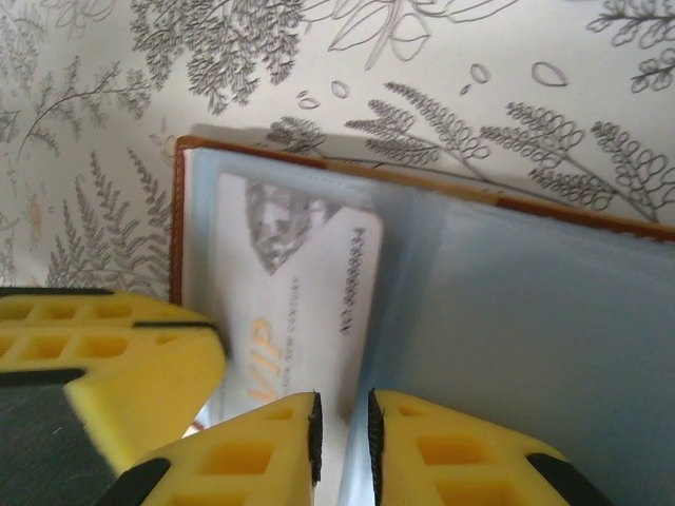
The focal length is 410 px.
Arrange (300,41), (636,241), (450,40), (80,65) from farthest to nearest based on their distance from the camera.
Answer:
(80,65) > (300,41) > (450,40) > (636,241)

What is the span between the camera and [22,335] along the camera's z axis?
97 millimetres

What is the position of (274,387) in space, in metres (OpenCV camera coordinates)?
(-0.018, 0.036, 0.111)

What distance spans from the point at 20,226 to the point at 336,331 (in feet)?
0.748

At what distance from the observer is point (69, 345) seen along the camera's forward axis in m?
0.097

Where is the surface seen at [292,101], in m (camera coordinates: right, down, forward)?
(-0.013, -0.041, 0.112)

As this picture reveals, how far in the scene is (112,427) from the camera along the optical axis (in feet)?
0.294

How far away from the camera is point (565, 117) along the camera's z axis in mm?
76

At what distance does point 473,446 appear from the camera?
0.230ft

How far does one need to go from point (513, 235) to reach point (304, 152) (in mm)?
61

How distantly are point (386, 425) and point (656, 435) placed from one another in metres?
0.043

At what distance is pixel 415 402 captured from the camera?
0.270ft

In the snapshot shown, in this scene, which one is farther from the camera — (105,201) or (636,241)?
(105,201)

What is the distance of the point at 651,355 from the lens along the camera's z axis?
0.062 metres

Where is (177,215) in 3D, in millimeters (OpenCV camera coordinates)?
(-56, -13, 142)

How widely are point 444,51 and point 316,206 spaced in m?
0.043

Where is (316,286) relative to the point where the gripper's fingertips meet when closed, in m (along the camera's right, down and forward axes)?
(-0.007, -0.028, 0.001)

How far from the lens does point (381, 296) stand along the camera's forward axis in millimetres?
89

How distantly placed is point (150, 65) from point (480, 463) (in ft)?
0.515

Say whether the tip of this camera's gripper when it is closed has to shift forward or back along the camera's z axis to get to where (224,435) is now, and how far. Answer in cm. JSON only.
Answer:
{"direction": "back", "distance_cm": 2.2}

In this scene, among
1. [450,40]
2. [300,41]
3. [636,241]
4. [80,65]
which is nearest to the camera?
[636,241]

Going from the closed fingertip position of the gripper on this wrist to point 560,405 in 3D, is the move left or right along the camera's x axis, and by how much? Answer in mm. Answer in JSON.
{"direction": "right", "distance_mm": 37}

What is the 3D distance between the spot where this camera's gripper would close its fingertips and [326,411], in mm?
9

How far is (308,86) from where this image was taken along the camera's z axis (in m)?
0.108

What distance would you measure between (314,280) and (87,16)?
0.516ft

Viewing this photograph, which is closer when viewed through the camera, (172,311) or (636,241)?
(636,241)

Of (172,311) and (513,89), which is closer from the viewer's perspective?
(513,89)
